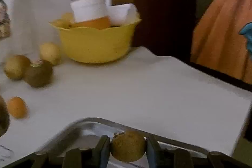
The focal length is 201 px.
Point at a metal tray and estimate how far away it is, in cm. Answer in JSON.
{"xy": [85, 130], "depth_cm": 27.0}
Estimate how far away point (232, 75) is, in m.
0.609
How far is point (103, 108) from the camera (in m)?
0.323
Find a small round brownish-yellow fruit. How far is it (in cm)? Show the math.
Pixel: (128, 146)
Endpoints: (128, 129), (128, 162)
Size in the image = 162 - 129 = 33 px
Real size: about 2.4 cm
Distance = focal length * real size / size in the image = 201 * 2.4 / 33 = 14.6 cm
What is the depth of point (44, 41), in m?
0.485
